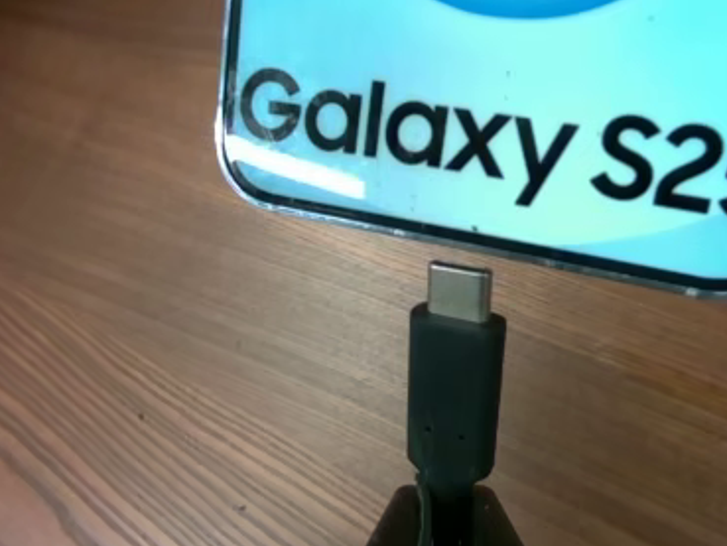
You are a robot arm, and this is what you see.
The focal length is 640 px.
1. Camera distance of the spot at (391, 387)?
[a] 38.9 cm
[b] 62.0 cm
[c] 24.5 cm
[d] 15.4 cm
[a] 38.9 cm
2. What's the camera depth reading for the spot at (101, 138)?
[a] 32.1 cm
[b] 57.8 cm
[b] 57.8 cm
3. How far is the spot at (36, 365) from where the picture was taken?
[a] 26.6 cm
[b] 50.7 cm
[b] 50.7 cm
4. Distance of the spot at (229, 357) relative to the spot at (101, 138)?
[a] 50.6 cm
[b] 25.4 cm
[b] 25.4 cm
